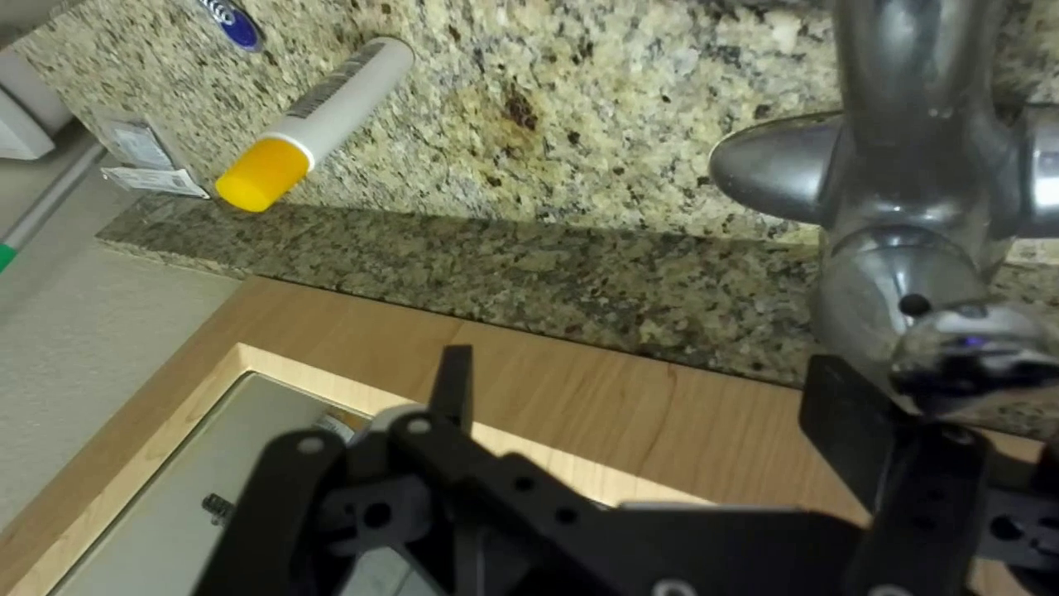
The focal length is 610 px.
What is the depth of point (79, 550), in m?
0.328
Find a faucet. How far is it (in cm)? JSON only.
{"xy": [921, 180], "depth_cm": 16.5}
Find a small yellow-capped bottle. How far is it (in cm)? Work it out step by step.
Position in the image: (333, 108)
Opposite edges: (231, 203), (404, 43)
Apparent size = √((404 - 231)² + (203 - 43)²) = 236 px
Real size ≈ 11.7 cm
Depth = focal length · real size / apparent size = 610 · 11.7 / 236 = 30.2 cm
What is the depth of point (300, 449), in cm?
10.5
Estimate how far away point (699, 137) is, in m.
0.265
